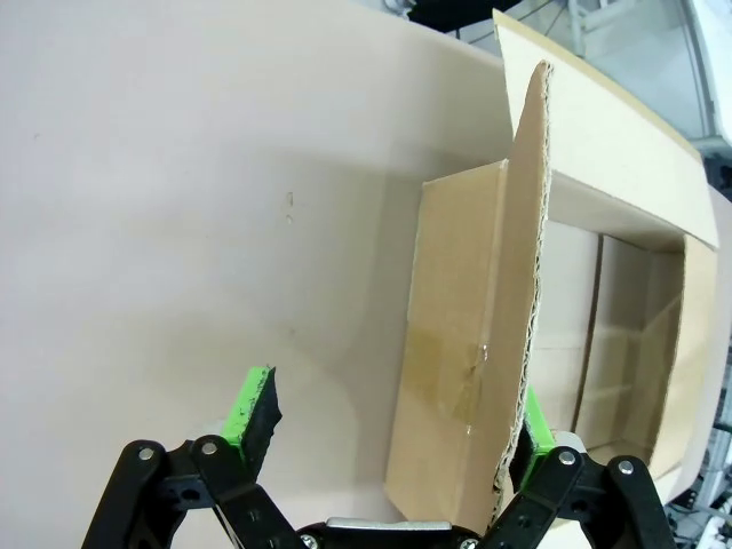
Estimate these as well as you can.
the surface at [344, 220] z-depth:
11.7 inches
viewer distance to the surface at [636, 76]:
52.7 inches
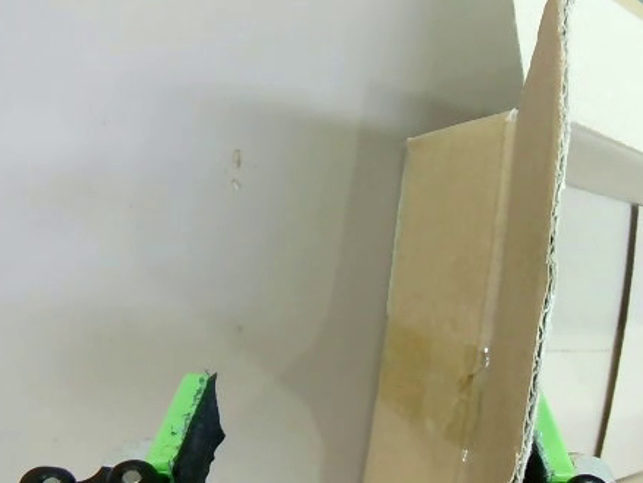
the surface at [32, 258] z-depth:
9.7 inches
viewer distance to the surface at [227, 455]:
11.1 inches
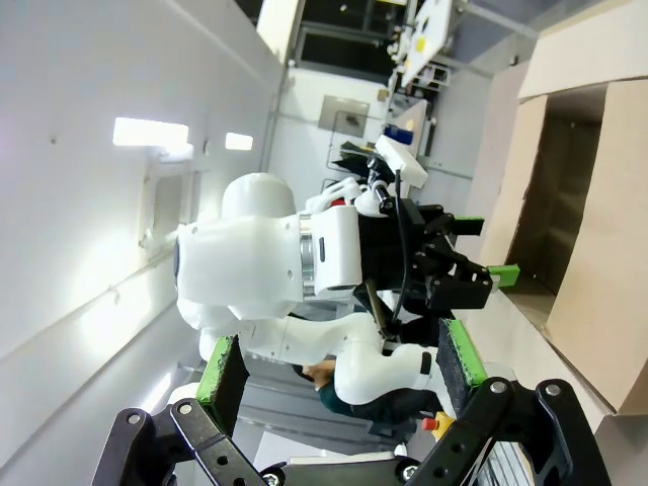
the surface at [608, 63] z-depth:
9.4 inches
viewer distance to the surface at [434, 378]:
31.8 inches
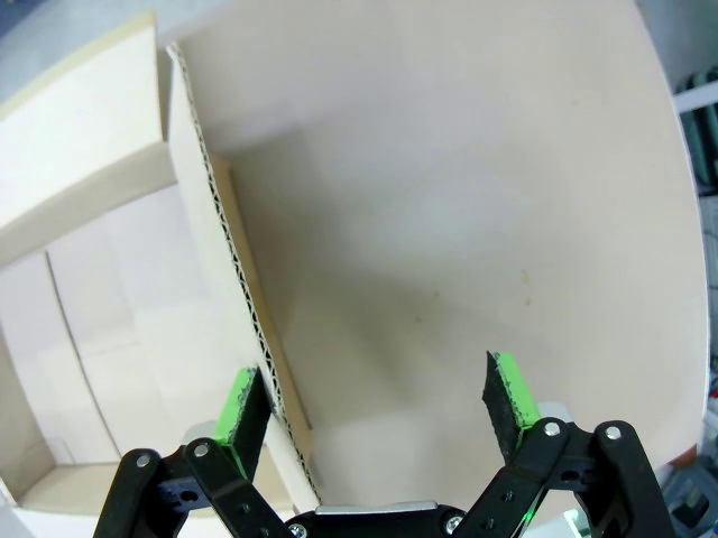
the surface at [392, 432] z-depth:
13.8 inches
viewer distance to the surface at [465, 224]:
12.7 inches
